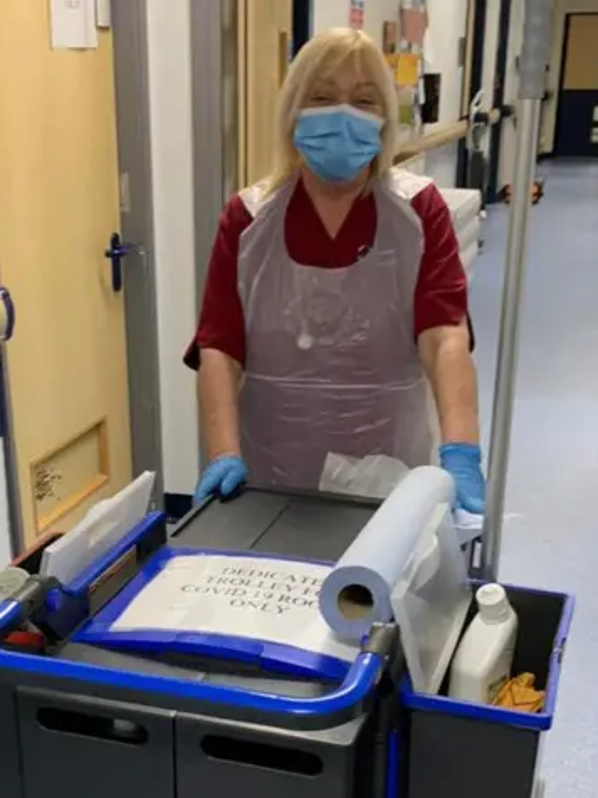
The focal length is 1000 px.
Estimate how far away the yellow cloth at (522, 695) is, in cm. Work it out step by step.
Edges: (492, 699), (544, 699)
True size ≈ 5.0 cm
Size in the image = 544 - 492 = 52 px
Depth = focal length × true size / size in the image = 1000 × 5.0 / 52 = 96.2 cm
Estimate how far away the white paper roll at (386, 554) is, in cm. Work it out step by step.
Edges: (443, 471), (334, 634)
True size ≈ 17.3 cm
Size in the image = √((443 - 334)² + (634 - 471)²) = 196 px
Depth = focal length × true size / size in the image = 1000 × 17.3 / 196 = 88.3 cm
